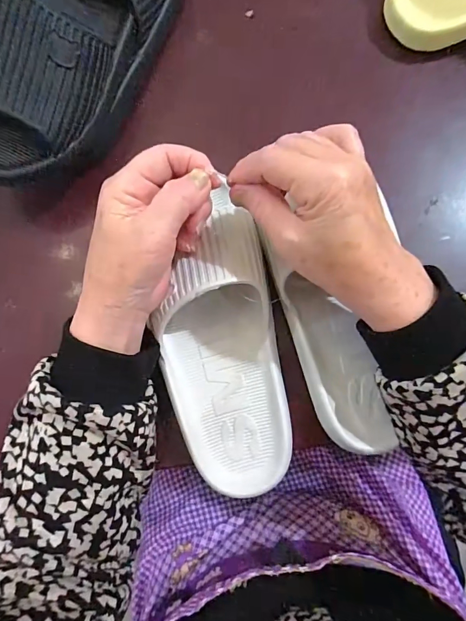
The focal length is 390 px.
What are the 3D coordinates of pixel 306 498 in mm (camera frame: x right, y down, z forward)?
(90, 229, 480)

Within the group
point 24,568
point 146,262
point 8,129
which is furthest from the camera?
point 8,129

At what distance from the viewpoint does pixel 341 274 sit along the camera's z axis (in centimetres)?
23.0

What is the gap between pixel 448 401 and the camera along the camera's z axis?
0.248m

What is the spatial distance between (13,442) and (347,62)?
43.3 centimetres

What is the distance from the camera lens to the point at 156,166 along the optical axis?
24.2 centimetres

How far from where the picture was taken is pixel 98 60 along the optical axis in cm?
31.7

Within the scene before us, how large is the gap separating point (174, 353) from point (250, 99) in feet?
0.836

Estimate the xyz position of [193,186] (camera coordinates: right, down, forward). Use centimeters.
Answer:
(-2.4, -7.5, 23.8)

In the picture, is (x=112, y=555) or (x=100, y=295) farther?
(x=112, y=555)

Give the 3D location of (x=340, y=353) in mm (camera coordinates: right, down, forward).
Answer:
(87, 34, 318)

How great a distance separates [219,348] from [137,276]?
0.368ft

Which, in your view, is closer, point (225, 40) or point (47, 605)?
point (47, 605)

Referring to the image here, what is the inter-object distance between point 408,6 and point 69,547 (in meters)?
0.513

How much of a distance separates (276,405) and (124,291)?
14.8 centimetres

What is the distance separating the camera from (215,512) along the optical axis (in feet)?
1.603

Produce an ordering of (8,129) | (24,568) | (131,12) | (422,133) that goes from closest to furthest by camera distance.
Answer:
(24,568) → (8,129) → (131,12) → (422,133)

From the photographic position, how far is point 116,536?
285mm

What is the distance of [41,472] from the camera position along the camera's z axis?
0.871 ft

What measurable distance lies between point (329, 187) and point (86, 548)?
27.8 centimetres

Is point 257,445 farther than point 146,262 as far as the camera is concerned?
Yes

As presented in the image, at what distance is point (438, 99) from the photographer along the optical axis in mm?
361

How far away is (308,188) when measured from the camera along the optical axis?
216mm
